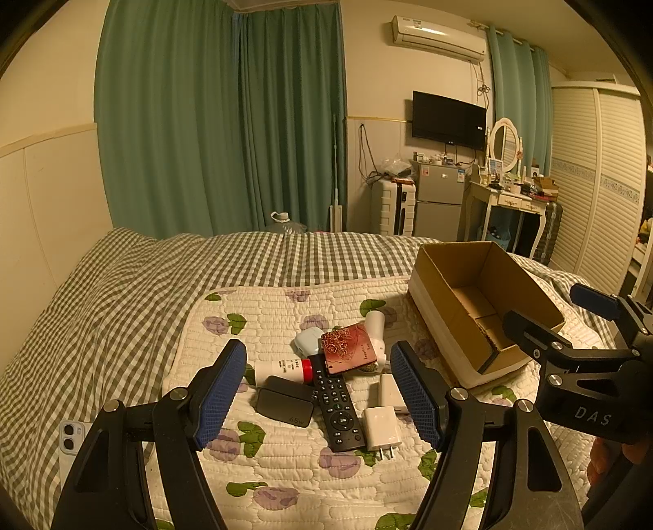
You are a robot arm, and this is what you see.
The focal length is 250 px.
check: width of the red patterned case < 14 centimeters? (yes/no)
Yes
Give a pixel on the red cap, and its distance along the optical axis in cm.
(307,370), 30.4 centimeters
